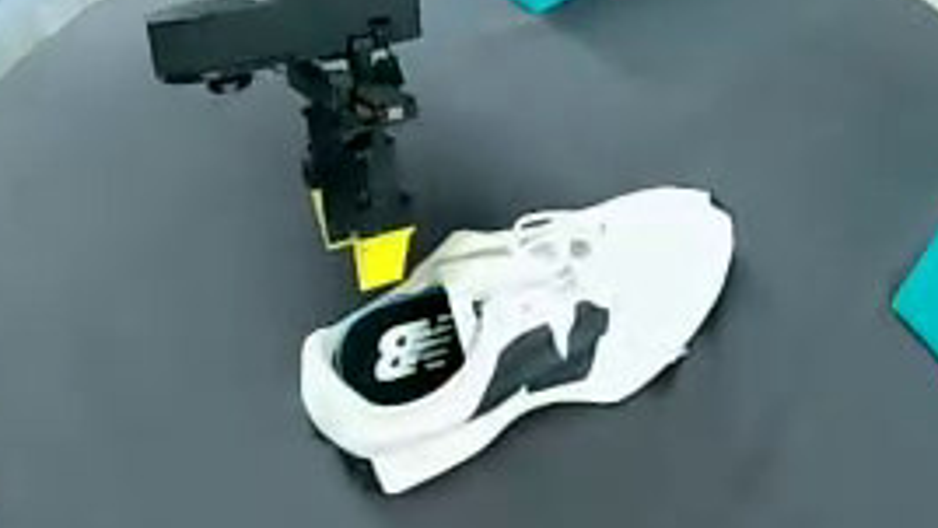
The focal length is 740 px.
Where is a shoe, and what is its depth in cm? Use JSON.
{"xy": [519, 319], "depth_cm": 39.5}
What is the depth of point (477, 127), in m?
0.574
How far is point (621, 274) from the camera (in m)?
0.438
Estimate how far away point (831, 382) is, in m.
0.451
